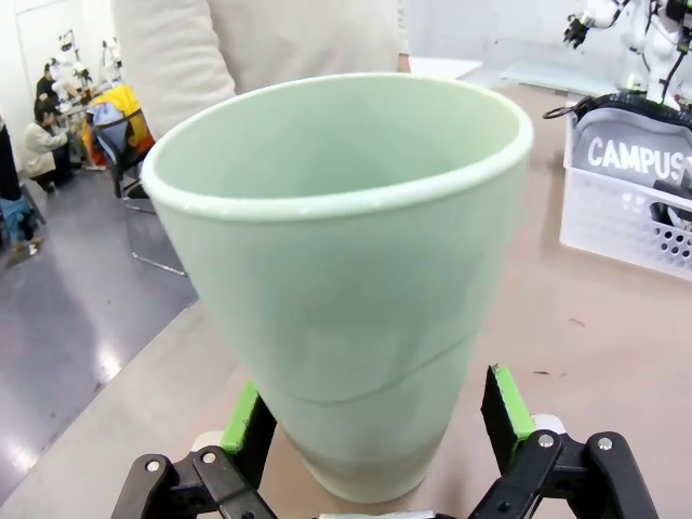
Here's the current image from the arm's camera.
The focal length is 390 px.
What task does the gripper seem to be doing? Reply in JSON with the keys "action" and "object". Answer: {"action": "grasping or handling", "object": "light green cup"}
What's the range from the camera to the point at (116, 324)? Answer: 1.59 m
Depth-wise, how much farther is the point at (38, 280) than the cup at pixel (346, 270)? Answer: 1.87 m
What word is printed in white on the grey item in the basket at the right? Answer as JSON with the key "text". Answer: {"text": "CAMPUS"}
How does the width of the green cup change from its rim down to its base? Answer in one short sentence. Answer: The cup tapers, getting narrower from its rim to its base.
